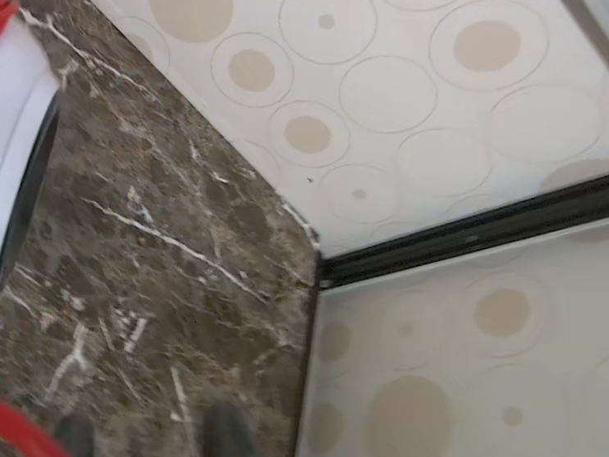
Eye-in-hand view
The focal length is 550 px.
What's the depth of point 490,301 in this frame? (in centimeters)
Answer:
approximately 73.9 centimeters
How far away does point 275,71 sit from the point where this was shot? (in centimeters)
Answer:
approximately 66.6 centimeters
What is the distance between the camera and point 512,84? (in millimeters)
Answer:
approximately 640 millimeters
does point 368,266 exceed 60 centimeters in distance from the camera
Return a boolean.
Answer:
true
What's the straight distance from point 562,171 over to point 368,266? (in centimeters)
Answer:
approximately 26.5 centimeters
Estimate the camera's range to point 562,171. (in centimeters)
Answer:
approximately 71.6 centimeters
